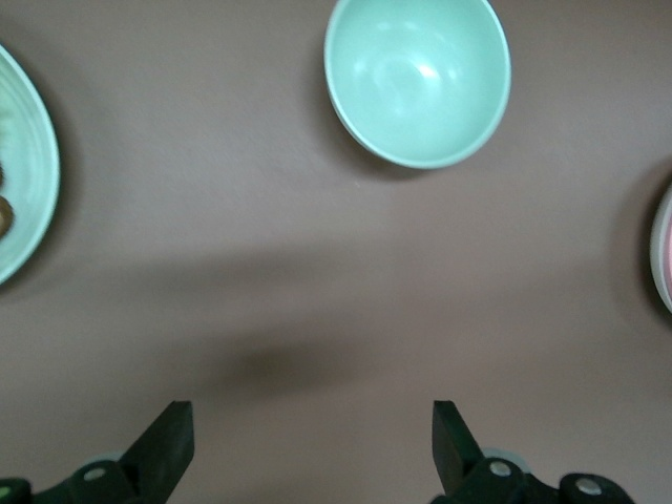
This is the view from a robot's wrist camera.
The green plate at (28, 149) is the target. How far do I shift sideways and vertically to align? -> Left 19.4 cm / up 12.3 cm.
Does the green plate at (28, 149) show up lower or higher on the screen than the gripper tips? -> Higher.
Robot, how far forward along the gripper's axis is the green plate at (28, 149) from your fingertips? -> 11.2 cm.
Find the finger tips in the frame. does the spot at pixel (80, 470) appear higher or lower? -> Lower.
